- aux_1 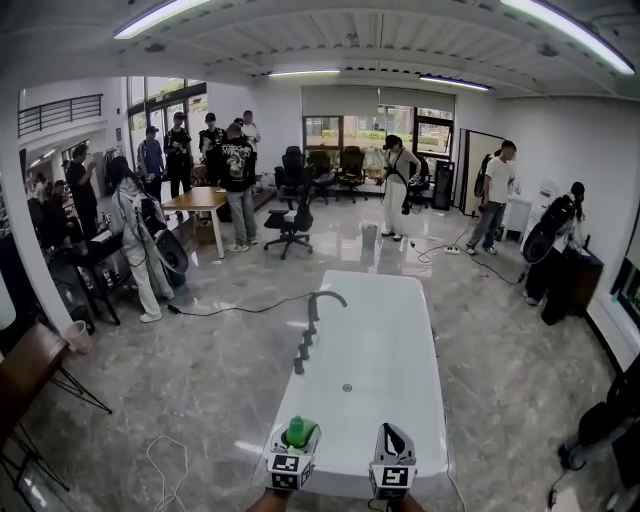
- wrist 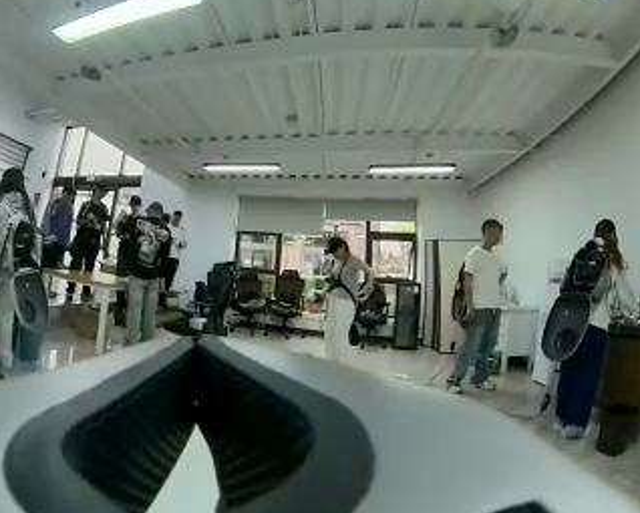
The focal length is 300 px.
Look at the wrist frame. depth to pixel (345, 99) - 10.2 feet.
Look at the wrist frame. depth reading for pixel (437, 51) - 6.9 feet.
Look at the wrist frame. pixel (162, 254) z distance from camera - 9.8 feet.
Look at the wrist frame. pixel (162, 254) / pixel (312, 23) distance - 8.8 feet.
